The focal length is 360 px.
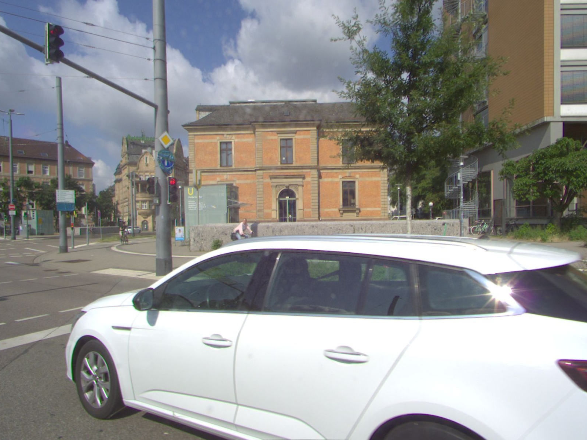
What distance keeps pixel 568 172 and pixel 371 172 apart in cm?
1789

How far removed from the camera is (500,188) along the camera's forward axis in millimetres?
29896

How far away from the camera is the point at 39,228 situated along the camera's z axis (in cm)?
6246

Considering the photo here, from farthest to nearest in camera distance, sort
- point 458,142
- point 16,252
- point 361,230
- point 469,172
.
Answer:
point 469,172
point 16,252
point 361,230
point 458,142

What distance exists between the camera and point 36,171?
78.8m

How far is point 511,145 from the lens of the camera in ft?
20.4

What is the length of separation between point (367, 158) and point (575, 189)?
17787mm

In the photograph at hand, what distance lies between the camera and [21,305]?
7.61 metres

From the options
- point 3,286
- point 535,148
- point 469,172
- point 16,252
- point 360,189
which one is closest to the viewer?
point 3,286

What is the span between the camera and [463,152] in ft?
26.9

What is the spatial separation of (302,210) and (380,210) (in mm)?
7915

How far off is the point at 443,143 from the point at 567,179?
18129 mm

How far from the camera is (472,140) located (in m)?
6.64

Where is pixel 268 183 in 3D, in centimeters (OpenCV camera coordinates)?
(-243, -349, 3578)

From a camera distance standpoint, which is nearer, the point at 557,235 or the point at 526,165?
the point at 557,235

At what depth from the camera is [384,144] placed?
286 inches

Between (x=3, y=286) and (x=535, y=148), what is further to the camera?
(x=535, y=148)

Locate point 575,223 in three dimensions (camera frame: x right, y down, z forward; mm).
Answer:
(17678, 178, 22098)

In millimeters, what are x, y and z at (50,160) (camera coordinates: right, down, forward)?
(-53025, -12443, 80389)

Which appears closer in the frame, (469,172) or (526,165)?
(526,165)

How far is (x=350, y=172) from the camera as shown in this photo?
36.1 metres

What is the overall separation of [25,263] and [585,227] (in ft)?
102

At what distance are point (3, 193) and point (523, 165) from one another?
275ft
